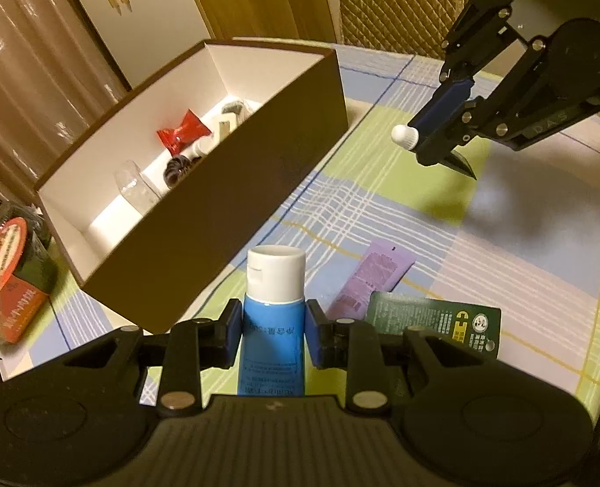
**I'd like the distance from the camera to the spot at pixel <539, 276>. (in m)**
It's about 0.242 m away.

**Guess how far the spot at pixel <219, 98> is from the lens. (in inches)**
Maybe 19.5 in.

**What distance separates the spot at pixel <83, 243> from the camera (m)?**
Roughly 0.351 m from the viewpoint.

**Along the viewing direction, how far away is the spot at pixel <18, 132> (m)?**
Estimated at 0.928 m.

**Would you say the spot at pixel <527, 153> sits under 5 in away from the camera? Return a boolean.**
False

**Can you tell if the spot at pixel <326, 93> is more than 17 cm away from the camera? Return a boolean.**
True

